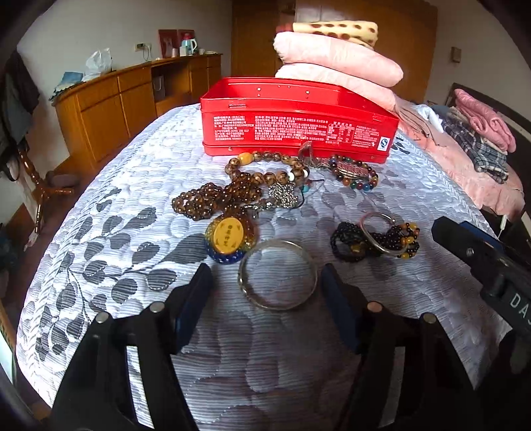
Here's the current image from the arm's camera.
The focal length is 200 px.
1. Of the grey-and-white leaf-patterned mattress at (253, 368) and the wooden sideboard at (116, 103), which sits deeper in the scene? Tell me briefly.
The wooden sideboard is the farther one.
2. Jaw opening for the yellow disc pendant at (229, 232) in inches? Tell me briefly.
0.8 inches, roughly.
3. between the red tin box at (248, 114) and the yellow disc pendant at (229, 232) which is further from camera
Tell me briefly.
The red tin box is the more distant one.
